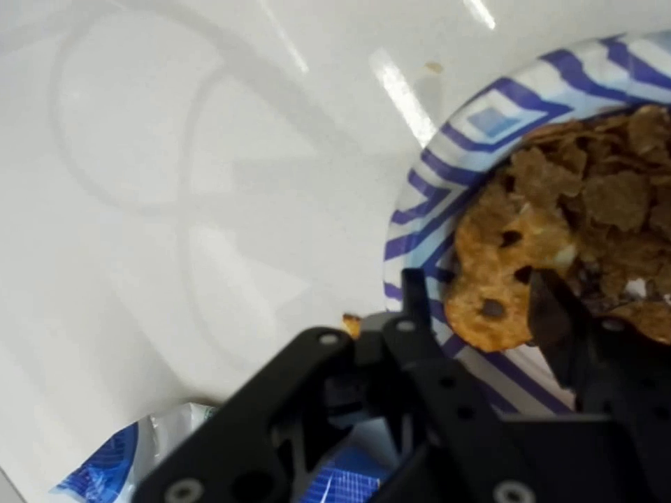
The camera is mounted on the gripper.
(1) Could you estimate how far the cracker at (491, 279) is from the camera?
Options: 716 millimeters | 354 millimeters | 174 millimeters
Solution: 174 millimeters
(2) Could you estimate how far the cereal flakes at (666, 217) is from the camera?
Options: 209 millimeters | 144 millimeters
Solution: 144 millimeters
(3) Could you estimate how far the patterned bowl at (484, 126) is from the camera?
Options: 149 millimeters | 76 millimeters
Solution: 149 millimeters
(4) Could you estimate how far the spot at pixel (337, 180) is from the camera?
Options: 204 millimeters | 97 millimeters | 426 millimeters | 47 millimeters
Solution: 204 millimeters
(5) Could you estimate how far the spot at pixel (408, 105) is from the camera?
Options: 383 millimeters | 182 millimeters
Solution: 182 millimeters
(6) Could you estimate how far the spot at pixel (240, 302) is from the camera?
Options: 124 millimeters | 486 millimeters | 246 millimeters | 961 millimeters
Solution: 246 millimeters
